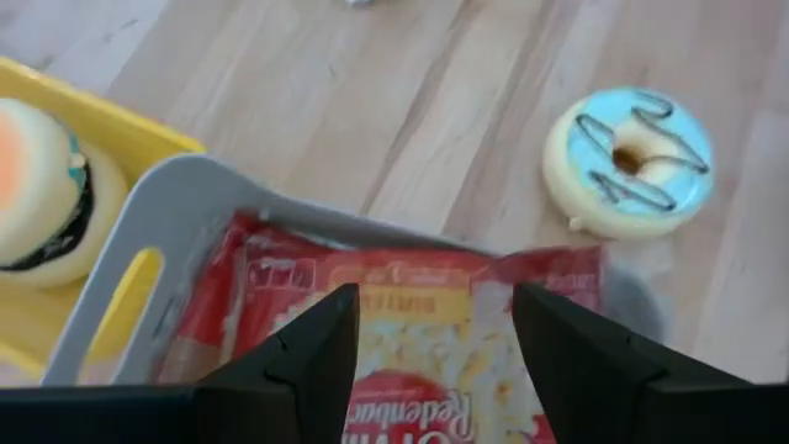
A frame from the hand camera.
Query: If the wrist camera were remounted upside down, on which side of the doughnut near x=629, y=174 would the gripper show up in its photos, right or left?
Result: right
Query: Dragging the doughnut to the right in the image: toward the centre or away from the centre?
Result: away from the centre
